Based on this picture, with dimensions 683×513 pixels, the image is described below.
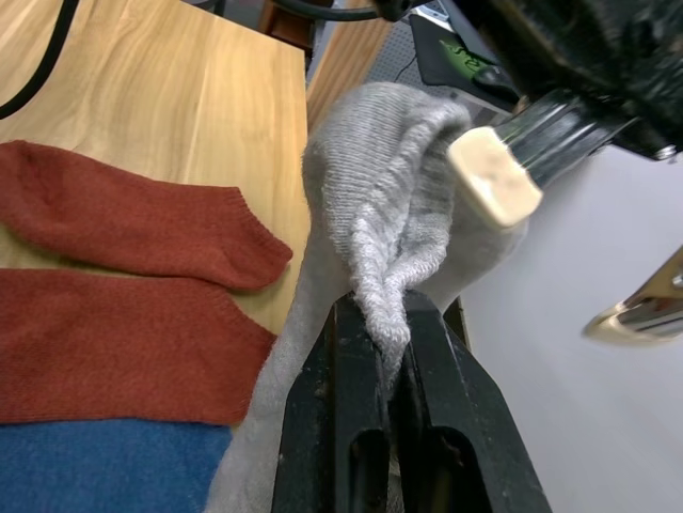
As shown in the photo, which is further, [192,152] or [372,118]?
[192,152]

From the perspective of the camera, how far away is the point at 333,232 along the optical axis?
91 mm

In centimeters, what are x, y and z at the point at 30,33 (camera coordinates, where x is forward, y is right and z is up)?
(34.8, -26.2, 18.2)

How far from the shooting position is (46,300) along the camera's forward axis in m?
0.23

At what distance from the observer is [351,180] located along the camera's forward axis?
0.09 metres

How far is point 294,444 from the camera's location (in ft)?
0.19

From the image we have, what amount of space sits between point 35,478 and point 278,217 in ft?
0.75

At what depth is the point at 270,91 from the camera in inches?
18.17

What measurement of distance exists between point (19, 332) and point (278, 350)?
171mm

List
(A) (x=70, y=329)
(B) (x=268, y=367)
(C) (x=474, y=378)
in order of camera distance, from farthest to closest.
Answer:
1. (A) (x=70, y=329)
2. (B) (x=268, y=367)
3. (C) (x=474, y=378)

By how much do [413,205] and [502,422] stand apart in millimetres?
51

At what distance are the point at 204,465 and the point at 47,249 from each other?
0.16 metres

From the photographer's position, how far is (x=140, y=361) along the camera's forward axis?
0.784ft

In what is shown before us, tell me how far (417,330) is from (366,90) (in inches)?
2.48

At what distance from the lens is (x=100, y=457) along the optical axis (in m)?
0.21

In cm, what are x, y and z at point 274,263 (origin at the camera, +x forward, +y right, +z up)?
(32.2, -5.1, -1.0)

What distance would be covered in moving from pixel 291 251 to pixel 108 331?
0.462ft

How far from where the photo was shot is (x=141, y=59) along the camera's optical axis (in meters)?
0.40

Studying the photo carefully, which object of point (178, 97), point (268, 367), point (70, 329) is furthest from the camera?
point (178, 97)

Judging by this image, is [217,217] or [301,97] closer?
[217,217]

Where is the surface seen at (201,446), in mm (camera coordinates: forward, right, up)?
(231, -78, -109)

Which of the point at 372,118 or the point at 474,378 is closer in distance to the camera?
the point at 474,378

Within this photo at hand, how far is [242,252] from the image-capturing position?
0.32 metres
